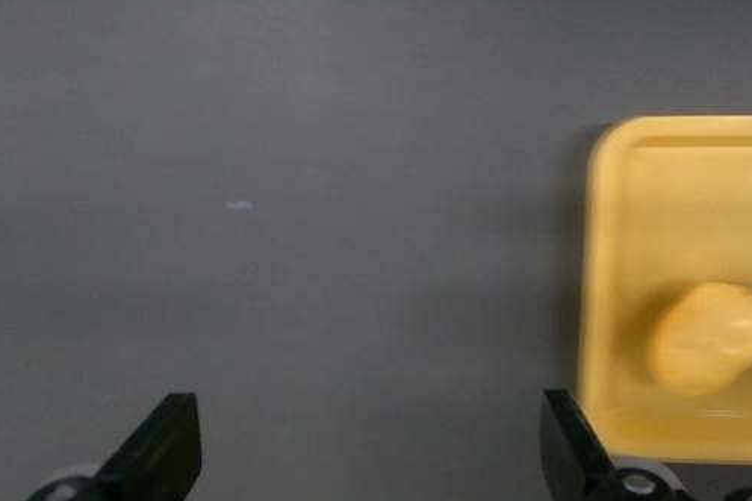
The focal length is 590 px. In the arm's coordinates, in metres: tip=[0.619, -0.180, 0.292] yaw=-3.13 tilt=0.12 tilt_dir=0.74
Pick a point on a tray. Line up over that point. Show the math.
Tray: pixel (737, 141)
Spot straight below the gripper: (428, 224)
Offset right in the picture ≈ 0.223 m
Offset up in the picture ≈ 0.061 m
Picture right, in the arm's axes = (cos(yaw), sin(yaw)) = (cos(-3.13), sin(-3.13)) = (-1.000, -0.012)
Picture up, in the arm's axes = (-sin(yaw), cos(yaw)) = (0.012, -1.000)
Move = offset right × picture right + offset up × picture up = 0.223 × (-1.000, -0.012) + 0.061 × (0.012, -1.000) = (-0.222, -0.064) m
Goal = tip + move = (0.619, -0.180) + (-0.222, -0.064) = (0.397, -0.244) m
Length of the move = √((-0.222)² + (-0.064)²) = 0.231 m
Lined up already (within 0.02 m)? 0.231 ≥ 0.02, so no
